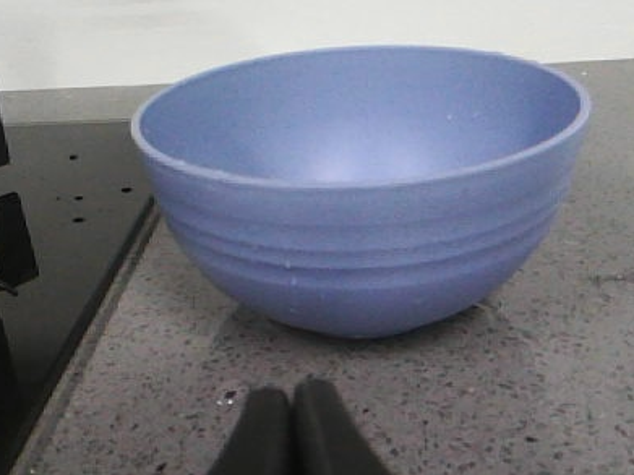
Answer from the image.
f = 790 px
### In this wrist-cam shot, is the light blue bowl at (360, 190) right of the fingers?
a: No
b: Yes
b

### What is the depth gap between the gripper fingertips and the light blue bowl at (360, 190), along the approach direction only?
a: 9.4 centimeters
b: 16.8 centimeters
a

